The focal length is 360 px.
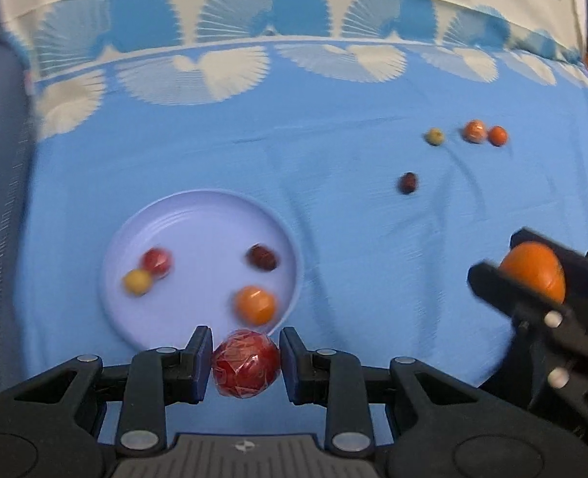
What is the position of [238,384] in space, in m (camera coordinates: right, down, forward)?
(-0.020, 0.054, 0.126)

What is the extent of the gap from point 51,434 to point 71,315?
322 millimetres

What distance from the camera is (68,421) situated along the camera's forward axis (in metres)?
0.055

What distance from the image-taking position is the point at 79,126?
0.487 m

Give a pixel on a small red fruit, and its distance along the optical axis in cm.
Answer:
(156,261), 33.8 cm

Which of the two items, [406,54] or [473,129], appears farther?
[406,54]

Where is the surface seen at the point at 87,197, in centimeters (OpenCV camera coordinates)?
(-26.4, -5.5, 40.7)

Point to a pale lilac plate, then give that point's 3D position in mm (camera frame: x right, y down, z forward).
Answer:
[123,258], at (-176, 20, 345)

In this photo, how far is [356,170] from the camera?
474mm

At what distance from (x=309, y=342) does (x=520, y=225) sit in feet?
1.175

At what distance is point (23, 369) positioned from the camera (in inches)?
10.22

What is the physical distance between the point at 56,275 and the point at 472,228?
509mm

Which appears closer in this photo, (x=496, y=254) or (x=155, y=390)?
(x=155, y=390)

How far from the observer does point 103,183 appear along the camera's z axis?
42.4cm

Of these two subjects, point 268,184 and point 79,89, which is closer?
point 268,184

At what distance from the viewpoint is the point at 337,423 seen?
0.219ft

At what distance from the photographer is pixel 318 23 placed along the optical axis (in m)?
0.644

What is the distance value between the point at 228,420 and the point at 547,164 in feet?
2.205

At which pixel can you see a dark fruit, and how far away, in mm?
(407, 182), 455 mm

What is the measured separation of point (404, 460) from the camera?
54 mm

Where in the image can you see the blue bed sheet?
(356, 263)
